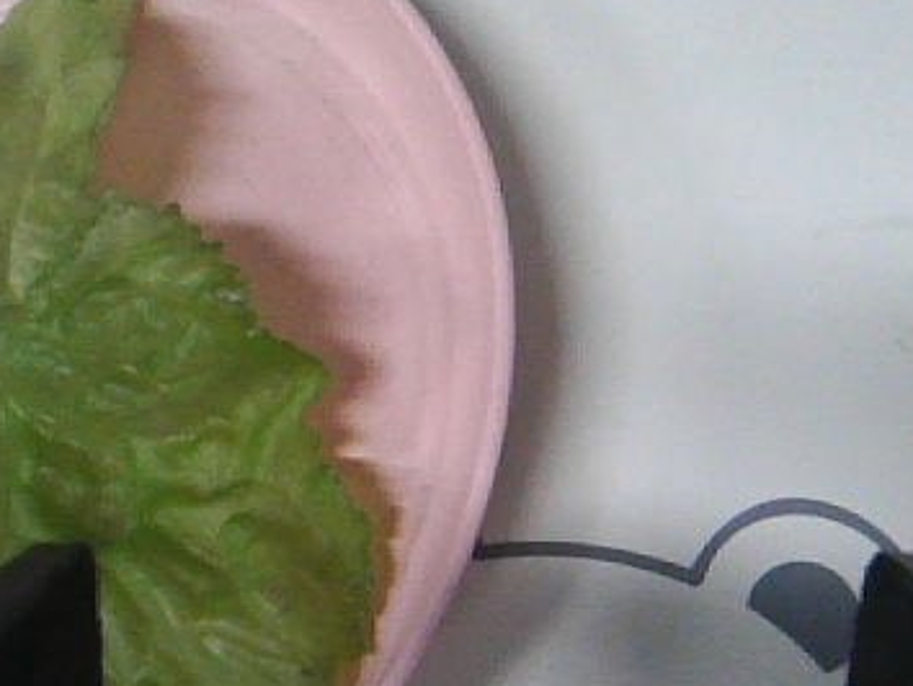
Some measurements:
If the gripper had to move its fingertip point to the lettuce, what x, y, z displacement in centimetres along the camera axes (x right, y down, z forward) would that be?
[-6.9, -2.2, 8.7]
